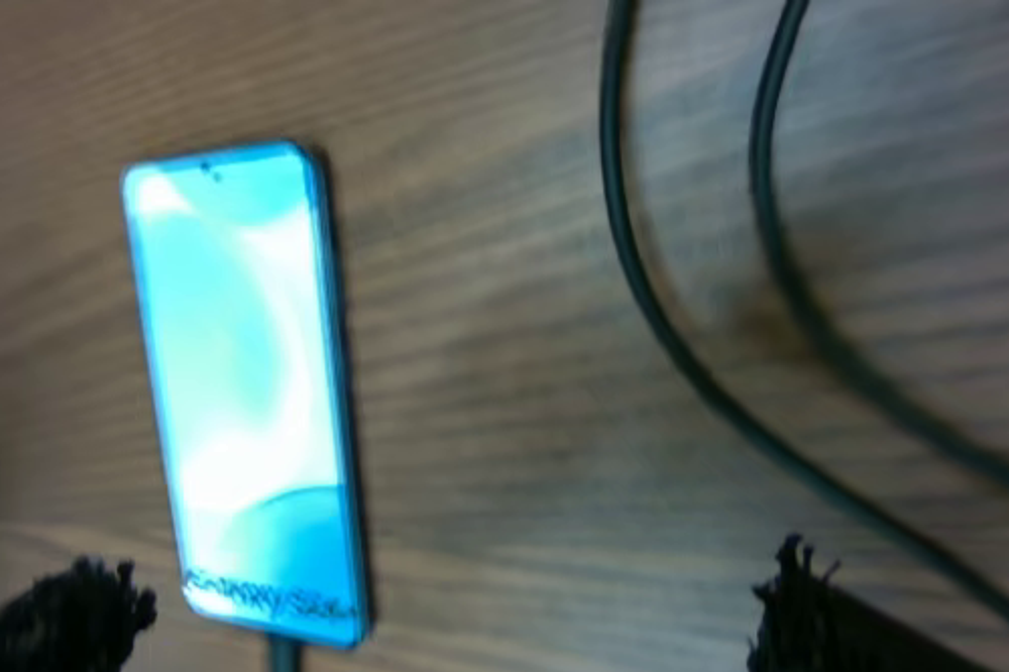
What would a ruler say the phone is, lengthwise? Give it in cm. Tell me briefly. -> 15.7 cm, roughly.
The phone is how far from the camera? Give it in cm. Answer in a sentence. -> It's about 19.5 cm away.
